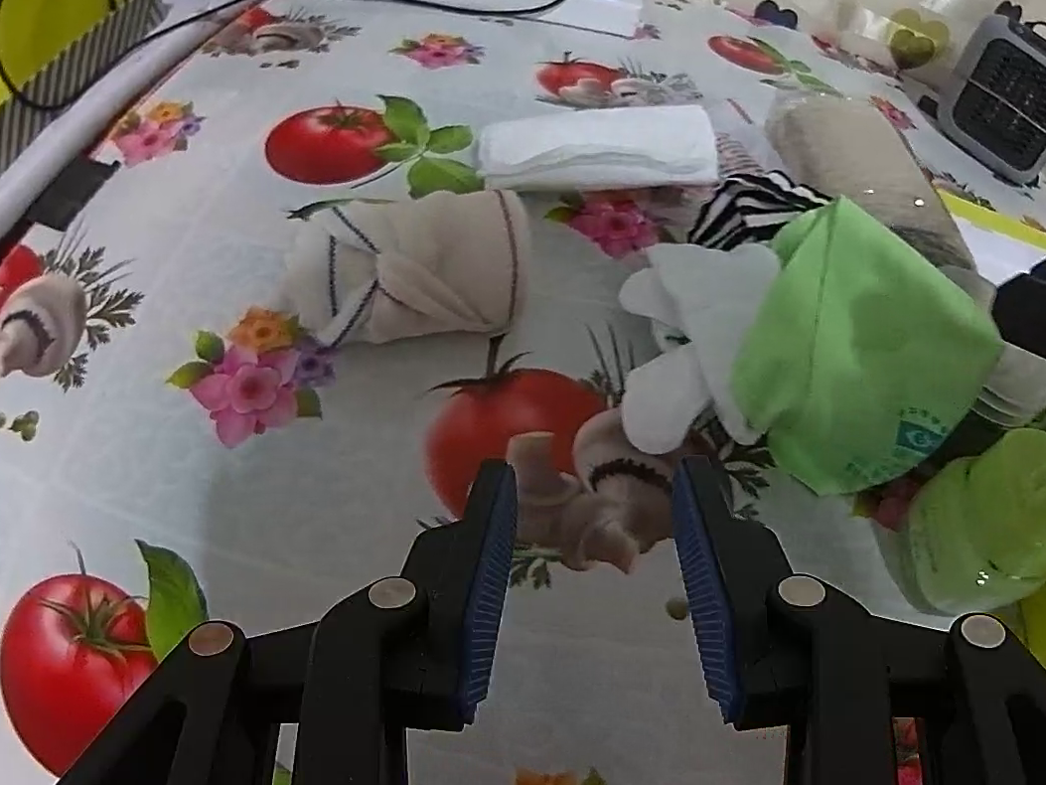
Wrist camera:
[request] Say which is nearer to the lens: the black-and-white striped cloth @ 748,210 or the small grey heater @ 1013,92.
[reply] The black-and-white striped cloth
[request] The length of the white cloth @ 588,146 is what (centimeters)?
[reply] About 10.3 centimeters
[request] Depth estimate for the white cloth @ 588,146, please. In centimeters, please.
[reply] About 24.9 centimeters
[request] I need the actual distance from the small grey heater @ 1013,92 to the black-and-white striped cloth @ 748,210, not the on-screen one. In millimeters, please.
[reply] About 397 millimeters
